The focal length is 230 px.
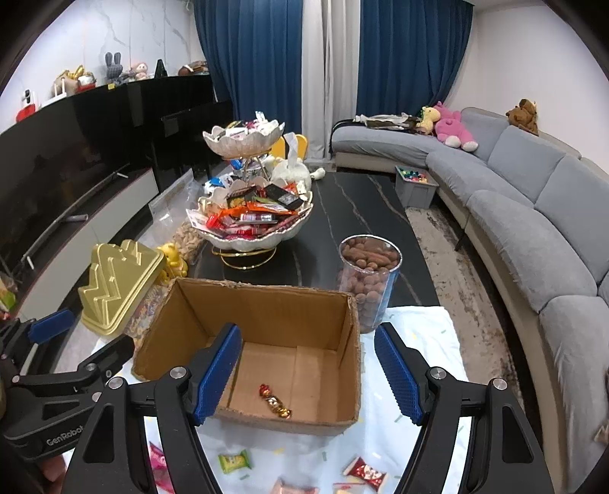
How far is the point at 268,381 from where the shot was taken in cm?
31.5

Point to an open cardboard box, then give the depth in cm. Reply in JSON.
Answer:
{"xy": [182, 326], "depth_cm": 29.0}

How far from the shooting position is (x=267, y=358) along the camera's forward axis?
0.346m

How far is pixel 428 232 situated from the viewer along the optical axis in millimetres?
1313

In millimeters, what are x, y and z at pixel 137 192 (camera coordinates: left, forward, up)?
(1127, 1206, 463)

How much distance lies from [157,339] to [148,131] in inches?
65.16

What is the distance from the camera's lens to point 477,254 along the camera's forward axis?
1.150 m

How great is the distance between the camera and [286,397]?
11.69 inches

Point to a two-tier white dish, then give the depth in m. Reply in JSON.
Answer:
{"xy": [251, 244], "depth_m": 0.428}

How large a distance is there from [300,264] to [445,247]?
106.7cm

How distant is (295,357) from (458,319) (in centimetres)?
83.1

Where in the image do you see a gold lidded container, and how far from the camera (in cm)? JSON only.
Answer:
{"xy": [114, 288], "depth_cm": 28.9}

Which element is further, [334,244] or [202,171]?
[202,171]

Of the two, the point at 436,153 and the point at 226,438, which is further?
the point at 436,153

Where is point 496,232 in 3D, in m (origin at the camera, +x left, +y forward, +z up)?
(-0.778, 0.733, 0.122)

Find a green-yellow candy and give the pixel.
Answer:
(234,460)

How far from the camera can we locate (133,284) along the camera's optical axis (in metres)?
0.322

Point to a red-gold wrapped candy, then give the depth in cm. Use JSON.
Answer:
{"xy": [275, 401], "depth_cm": 28.6}

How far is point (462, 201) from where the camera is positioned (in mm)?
1043

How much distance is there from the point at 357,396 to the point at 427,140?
6.751 feet

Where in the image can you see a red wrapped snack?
[365, 472]

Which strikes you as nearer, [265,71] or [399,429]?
[399,429]

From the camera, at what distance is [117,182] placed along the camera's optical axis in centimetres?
116.4
